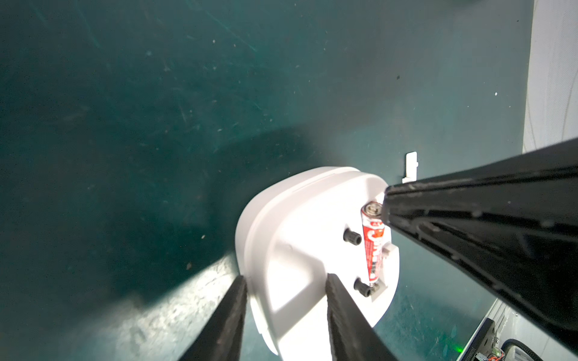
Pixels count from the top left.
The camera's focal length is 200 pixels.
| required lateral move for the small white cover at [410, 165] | right |
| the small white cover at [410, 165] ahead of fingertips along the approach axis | 0.107 m |
